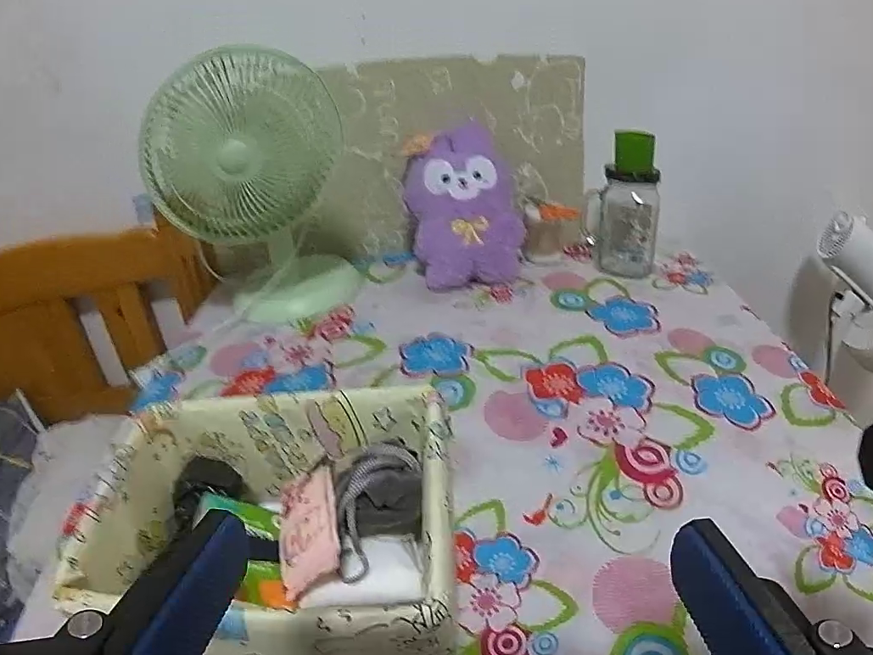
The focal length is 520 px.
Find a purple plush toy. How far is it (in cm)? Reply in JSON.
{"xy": [464, 212], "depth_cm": 61.0}
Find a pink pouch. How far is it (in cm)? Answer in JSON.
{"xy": [309, 530], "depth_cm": 25.2}
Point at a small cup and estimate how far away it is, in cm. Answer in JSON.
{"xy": [545, 233], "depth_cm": 67.0}
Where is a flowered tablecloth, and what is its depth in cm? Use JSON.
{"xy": [621, 454], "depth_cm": 38.1}
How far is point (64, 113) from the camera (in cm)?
55.9
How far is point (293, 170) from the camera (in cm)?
48.2
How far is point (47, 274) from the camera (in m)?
0.66
